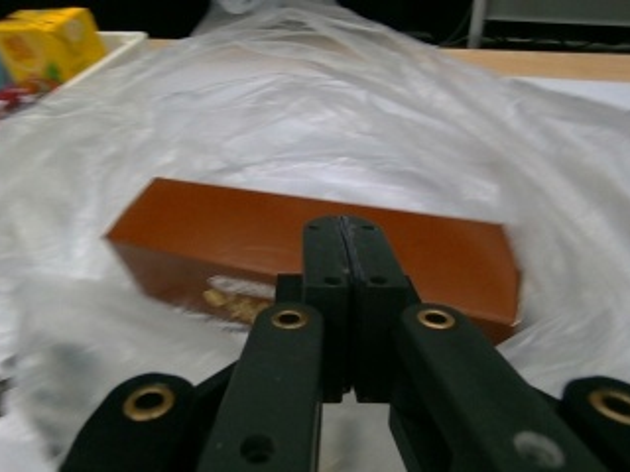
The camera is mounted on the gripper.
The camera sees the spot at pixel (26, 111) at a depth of 21.7 cm.
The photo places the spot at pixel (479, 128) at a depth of 17.8 cm.
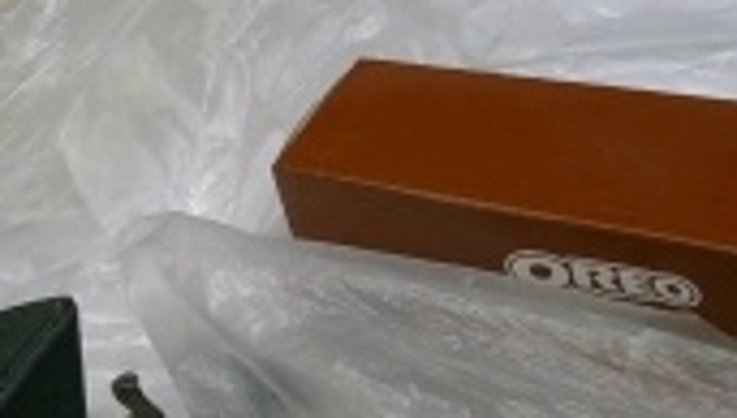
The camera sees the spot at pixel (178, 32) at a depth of 25.6 cm.
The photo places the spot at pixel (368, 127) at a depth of 22.8 cm.
